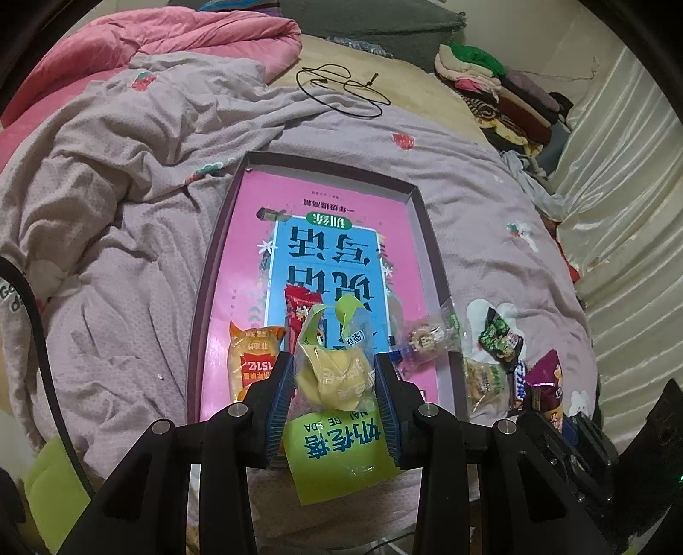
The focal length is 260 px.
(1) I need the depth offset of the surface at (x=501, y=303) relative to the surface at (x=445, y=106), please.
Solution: -19.2 in.
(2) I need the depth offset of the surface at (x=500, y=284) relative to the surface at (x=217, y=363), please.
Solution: 5.1 in.
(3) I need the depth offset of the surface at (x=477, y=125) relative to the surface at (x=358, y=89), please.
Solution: 7.6 in.
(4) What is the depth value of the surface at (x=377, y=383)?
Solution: 4.0 in.
